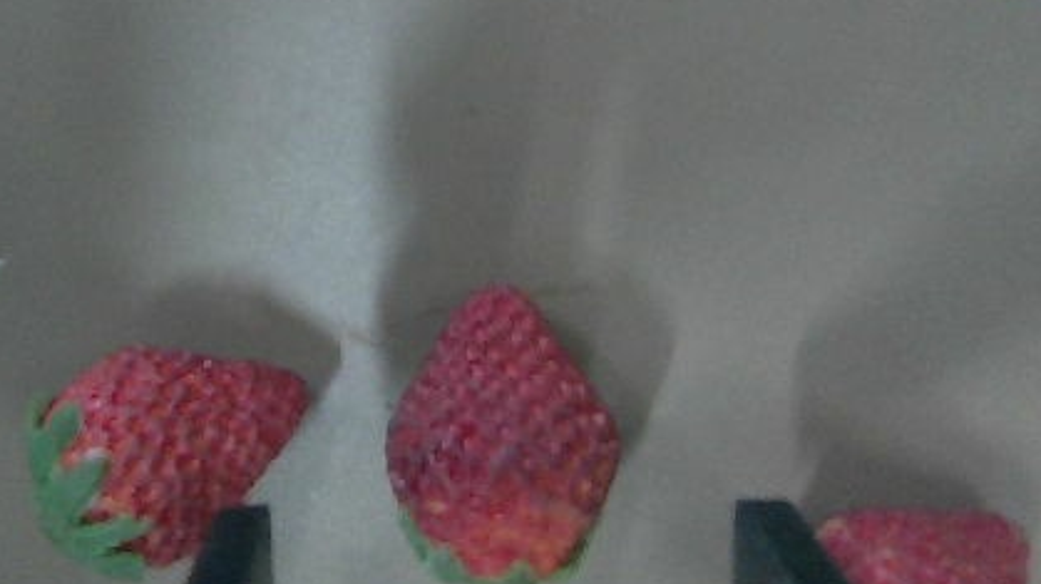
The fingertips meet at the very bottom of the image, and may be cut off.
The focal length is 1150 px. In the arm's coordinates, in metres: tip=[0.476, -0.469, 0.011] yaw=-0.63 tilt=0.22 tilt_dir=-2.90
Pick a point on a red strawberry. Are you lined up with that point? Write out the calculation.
Red strawberry: at (500, 433)
Going straight down, the gripper lands at: (501, 560)
Gap right in the picture ~ 0.001 m
Gap up in the picture ~ 0.023 m
Picture right, in the arm's axes = (cos(yaw), sin(yaw)) = (cos(-0.63), sin(-0.63)) = (0.808, -0.589)
Picture up, in the arm's axes = (-sin(yaw), cos(yaw)) = (0.589, 0.808)
Move = gap right * picture right + gap up * picture up = 0.001 * (0.808, -0.589) + 0.023 * (0.589, 0.808) = (0.014, 0.018) m
Target = tip + move = (0.476, -0.469) + (0.014, 0.018) = (0.490, -0.451) m
Length of the move = sqrt(0.014**2 + 0.018**2) = 0.023 m
Lined up (within 0.02 m)? 0.023 >= 0.02, so no
